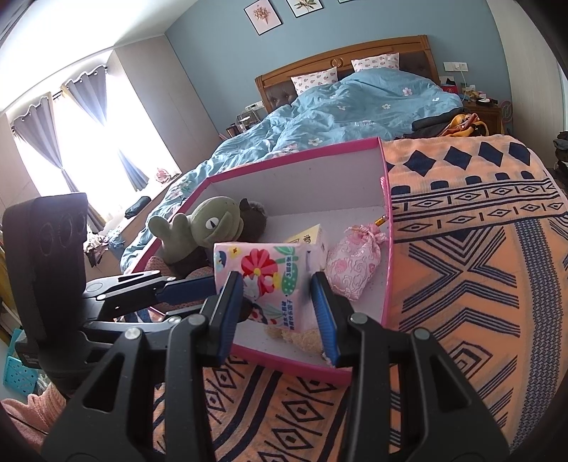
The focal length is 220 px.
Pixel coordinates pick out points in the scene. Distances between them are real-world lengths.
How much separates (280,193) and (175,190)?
39.35 inches

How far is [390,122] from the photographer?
0.80 m

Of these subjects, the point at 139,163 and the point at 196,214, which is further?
the point at 139,163

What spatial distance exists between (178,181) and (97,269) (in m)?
1.32

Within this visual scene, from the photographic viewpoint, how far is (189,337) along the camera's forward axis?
0.221 feet

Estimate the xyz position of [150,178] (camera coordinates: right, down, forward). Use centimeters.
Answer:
(-149.5, -52.9, 228.3)

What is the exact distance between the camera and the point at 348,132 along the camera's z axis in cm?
71.7

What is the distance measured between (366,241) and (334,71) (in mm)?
1867

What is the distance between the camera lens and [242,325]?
239 millimetres

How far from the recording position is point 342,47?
55.48 inches

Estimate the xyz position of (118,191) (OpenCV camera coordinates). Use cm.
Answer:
(-177.1, -35.4, 198.6)

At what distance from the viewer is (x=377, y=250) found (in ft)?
0.70

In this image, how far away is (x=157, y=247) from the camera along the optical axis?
0.28 metres

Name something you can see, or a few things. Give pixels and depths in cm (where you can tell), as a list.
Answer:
- pink sachet [351,263]: 20.2 cm
- green plush frog [209,224]: 23.7 cm
- blue duvet [355,107]: 109.4 cm
- pink-rimmed box [302,153]: 27.0 cm
- orange patterned blanket [462,267]
- pink flowered tissue pack [263,267]: 12.2 cm

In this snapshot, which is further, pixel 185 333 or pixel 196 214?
pixel 196 214

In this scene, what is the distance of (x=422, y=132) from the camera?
0.53 m

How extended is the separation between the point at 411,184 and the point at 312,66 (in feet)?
6.32
